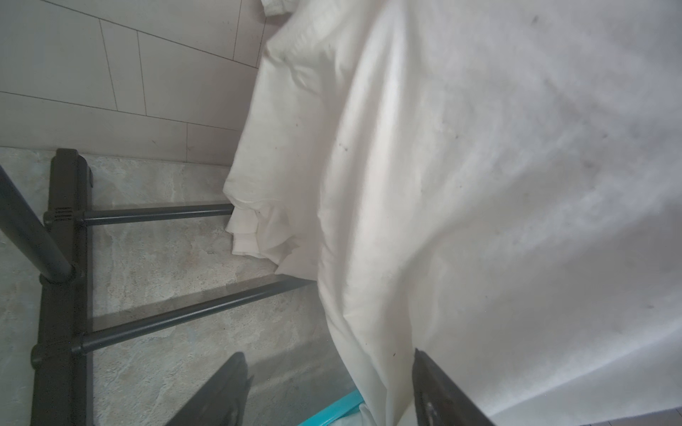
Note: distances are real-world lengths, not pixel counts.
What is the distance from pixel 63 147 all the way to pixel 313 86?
16.99 inches

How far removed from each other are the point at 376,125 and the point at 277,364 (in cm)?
33.3

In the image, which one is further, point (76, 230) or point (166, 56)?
point (166, 56)

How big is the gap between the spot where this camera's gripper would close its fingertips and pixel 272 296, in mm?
323

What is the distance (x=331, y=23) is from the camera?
16.9 centimetres

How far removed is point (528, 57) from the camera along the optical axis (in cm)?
12.1

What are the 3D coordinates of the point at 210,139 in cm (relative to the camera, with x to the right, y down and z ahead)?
(-24.0, -15.6, 47.4)

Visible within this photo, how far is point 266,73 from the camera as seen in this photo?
220 millimetres

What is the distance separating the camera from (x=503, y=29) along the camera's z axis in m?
0.123

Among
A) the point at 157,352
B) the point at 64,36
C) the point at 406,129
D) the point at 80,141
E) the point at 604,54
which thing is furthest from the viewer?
the point at 80,141

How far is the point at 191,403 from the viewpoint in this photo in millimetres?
68

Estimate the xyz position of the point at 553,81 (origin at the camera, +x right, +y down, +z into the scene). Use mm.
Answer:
(110, -66, 118)

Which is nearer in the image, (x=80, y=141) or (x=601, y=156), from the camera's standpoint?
(x=601, y=156)

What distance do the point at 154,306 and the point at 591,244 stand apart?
0.424 metres

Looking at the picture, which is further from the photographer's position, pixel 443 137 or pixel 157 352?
pixel 157 352

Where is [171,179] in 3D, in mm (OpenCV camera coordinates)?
(-286, -74, 426)

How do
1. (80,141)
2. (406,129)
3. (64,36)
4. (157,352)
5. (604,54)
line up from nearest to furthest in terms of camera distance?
(604,54)
(406,129)
(157,352)
(64,36)
(80,141)

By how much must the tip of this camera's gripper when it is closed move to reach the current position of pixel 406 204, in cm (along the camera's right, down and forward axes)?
(5.7, -6.3, 8.3)

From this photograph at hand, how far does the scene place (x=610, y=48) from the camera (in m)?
0.107

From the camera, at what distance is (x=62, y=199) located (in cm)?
30.5

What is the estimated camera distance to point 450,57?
137 millimetres

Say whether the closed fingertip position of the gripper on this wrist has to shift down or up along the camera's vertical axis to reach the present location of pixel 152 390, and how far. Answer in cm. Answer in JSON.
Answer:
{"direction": "down", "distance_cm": 13.0}

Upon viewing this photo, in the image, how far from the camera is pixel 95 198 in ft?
1.164

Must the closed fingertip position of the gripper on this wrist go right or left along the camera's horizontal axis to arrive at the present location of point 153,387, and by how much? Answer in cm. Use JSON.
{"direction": "left", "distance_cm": 20.6}

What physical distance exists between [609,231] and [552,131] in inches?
2.04

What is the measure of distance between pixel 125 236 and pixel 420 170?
1.325ft

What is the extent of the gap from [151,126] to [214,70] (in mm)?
143
